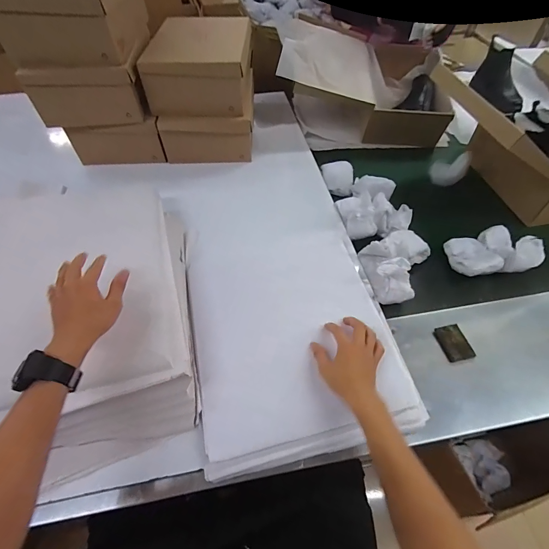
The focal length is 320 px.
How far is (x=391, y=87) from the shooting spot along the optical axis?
1.179m

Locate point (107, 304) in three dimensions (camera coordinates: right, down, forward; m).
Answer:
(-0.246, 0.044, 0.473)

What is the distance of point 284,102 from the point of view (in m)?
1.209

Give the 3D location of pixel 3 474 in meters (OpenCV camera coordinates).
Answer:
(-0.256, 0.189, 0.303)

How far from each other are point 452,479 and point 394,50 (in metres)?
1.387

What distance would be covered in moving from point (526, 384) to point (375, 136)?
2.674ft

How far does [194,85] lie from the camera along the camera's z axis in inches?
31.41

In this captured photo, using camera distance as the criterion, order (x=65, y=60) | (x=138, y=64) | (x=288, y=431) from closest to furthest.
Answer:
(x=288, y=431) → (x=138, y=64) → (x=65, y=60)

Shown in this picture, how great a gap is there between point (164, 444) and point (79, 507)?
144 mm

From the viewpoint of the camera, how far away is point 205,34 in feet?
2.853

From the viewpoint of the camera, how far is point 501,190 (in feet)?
3.189

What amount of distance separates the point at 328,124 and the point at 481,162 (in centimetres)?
51.9

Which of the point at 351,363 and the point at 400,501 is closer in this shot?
the point at 400,501

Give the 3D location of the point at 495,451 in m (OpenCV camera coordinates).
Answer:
(0.790, 0.630, 1.143)

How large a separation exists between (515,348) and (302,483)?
0.480 meters

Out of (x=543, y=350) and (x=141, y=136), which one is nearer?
(x=543, y=350)

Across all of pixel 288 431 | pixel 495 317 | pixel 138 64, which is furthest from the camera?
pixel 138 64

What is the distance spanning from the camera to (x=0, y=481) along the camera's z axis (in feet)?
0.976

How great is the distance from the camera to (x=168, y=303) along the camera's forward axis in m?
0.562

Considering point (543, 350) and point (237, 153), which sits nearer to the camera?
point (543, 350)

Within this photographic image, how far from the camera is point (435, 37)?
1001 mm

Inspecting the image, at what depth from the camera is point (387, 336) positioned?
60.6 cm

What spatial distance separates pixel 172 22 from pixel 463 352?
1136mm
